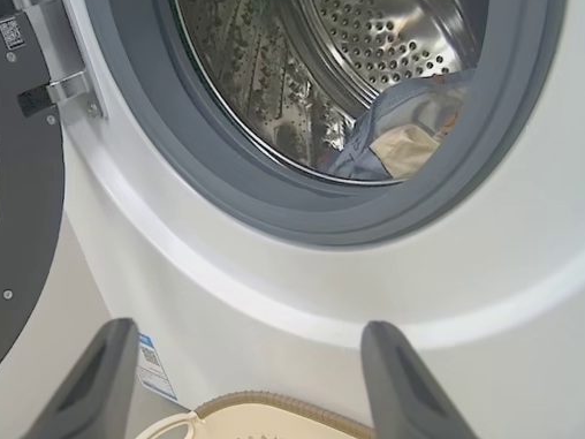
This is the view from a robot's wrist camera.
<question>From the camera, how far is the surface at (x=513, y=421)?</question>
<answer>Roughly 37.8 centimetres.</answer>
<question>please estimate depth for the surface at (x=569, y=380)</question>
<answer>Roughly 34.0 centimetres.</answer>
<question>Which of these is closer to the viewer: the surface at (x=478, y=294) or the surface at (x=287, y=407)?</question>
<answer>The surface at (x=478, y=294).</answer>
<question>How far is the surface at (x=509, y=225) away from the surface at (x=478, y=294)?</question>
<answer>Roughly 5.3 centimetres.</answer>
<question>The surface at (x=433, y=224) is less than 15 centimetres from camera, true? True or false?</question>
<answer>False.</answer>
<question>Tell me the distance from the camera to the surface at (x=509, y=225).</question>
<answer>Roughly 34.0 centimetres.</answer>
